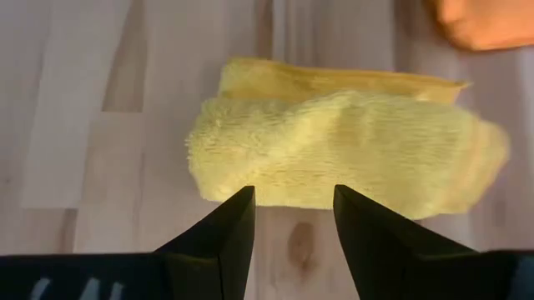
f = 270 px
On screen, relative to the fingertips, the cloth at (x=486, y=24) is higher.
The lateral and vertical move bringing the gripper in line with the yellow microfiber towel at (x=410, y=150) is 6.1 centimeters right and 0.7 centimeters up.
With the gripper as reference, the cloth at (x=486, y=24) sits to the right.
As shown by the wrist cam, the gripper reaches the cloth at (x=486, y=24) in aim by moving up.
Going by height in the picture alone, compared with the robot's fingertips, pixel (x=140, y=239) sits lower.
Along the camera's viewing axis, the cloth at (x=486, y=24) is 17.8 centimeters out.
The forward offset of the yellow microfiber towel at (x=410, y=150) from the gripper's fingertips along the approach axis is 3.3 centimeters.
